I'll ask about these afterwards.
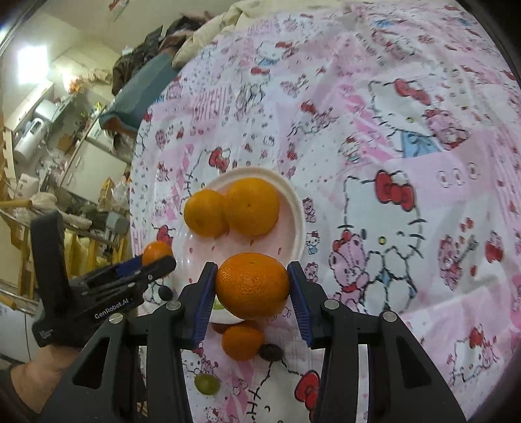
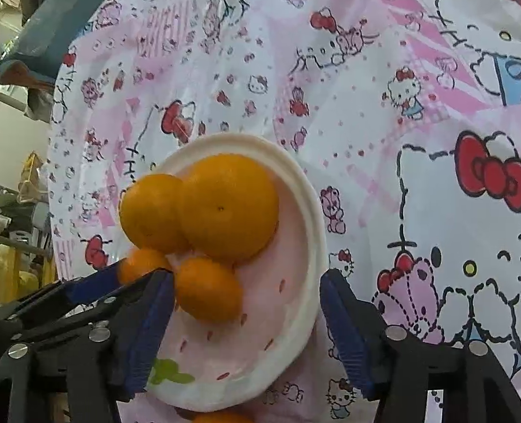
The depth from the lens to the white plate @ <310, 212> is 16.2 cm.
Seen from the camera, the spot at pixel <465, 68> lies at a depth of 13.1 cm.
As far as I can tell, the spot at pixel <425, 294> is 12.5 cm from the camera.
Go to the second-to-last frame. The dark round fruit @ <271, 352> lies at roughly 16.6 cm from the camera.
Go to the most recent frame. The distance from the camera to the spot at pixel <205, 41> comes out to 29.4 cm.
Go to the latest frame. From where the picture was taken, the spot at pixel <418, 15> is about 15.6 cm away.
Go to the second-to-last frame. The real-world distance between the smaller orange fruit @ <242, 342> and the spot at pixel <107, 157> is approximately 275.9 cm.
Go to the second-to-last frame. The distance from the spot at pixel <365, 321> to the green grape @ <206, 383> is 21.7 cm.
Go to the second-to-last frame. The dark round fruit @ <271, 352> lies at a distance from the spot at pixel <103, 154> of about 278.8 cm.
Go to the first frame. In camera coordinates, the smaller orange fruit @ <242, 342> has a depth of 16.9 cm.
